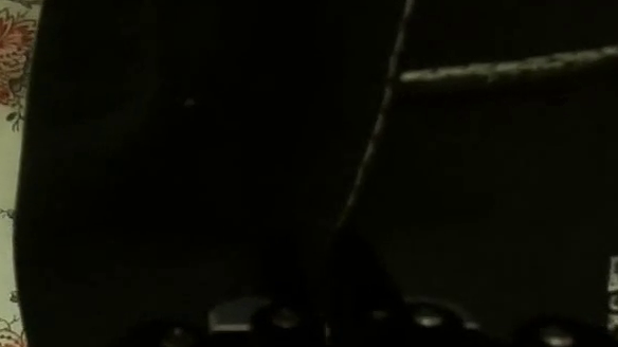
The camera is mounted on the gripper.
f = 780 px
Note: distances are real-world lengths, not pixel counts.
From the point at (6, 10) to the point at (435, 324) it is 197 millimetres.
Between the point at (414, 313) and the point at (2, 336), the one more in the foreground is the point at (414, 313).
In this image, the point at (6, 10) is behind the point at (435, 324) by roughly 128 millimetres.
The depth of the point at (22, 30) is 260 millimetres.
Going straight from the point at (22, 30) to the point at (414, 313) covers 187 millimetres.
